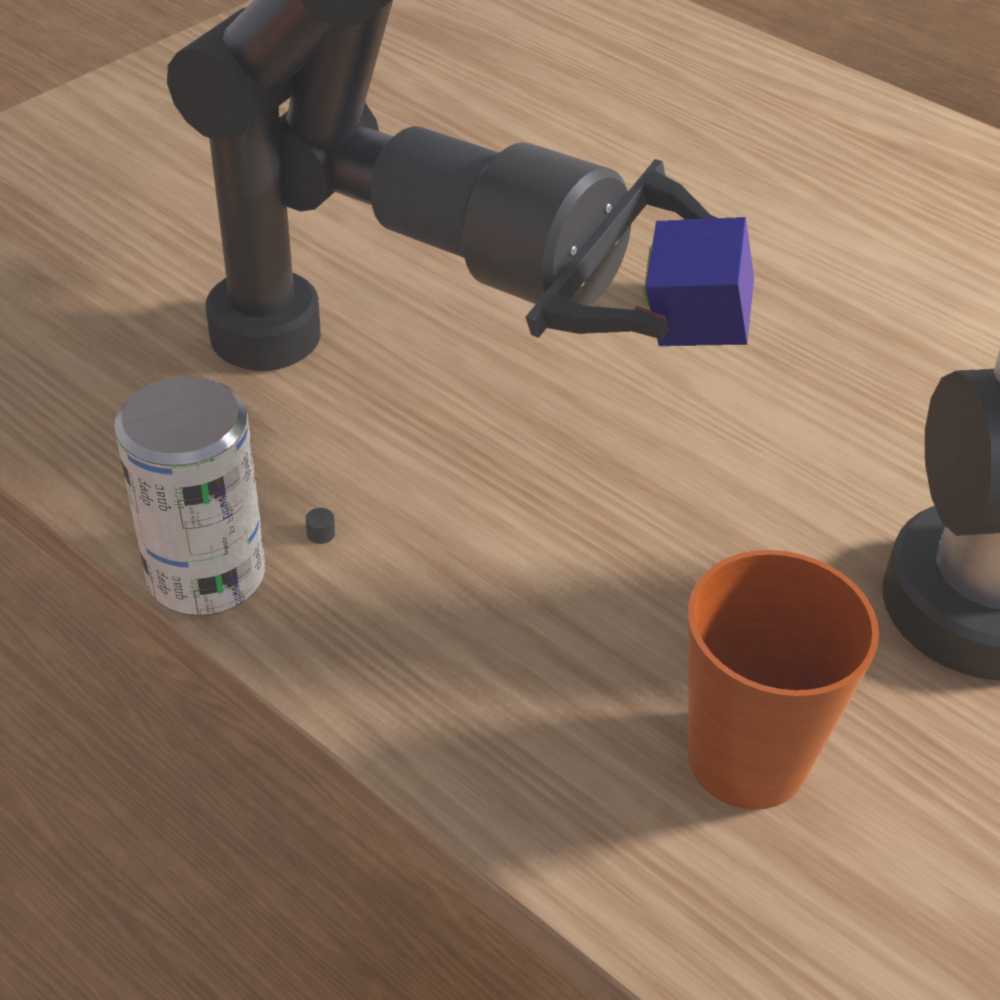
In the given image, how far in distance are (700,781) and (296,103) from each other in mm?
442

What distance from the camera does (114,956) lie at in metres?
1.573

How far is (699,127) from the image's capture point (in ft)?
3.892

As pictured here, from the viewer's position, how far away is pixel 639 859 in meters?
0.715

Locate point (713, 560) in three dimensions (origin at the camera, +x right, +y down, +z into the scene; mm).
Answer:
(123, 35, 855)

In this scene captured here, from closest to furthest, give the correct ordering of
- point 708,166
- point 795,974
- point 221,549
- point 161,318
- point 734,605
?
point 795,974
point 734,605
point 221,549
point 161,318
point 708,166

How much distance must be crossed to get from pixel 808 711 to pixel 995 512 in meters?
0.144

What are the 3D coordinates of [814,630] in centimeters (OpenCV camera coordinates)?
(15.4, 6.4, 72.6)

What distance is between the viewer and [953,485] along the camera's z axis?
749 mm

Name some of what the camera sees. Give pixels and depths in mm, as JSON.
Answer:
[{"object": "cap", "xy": [320, 525], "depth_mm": 846}, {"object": "can", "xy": [192, 493], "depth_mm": 743}]

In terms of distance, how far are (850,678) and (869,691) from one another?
5.59 inches

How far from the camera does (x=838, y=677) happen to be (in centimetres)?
71.5

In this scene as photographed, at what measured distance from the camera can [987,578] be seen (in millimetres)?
777

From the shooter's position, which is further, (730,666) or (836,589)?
(730,666)

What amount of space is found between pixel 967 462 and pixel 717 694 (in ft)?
0.585

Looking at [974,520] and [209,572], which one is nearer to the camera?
[974,520]

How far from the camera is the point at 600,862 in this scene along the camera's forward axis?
714mm

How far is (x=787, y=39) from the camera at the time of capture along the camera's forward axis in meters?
3.027
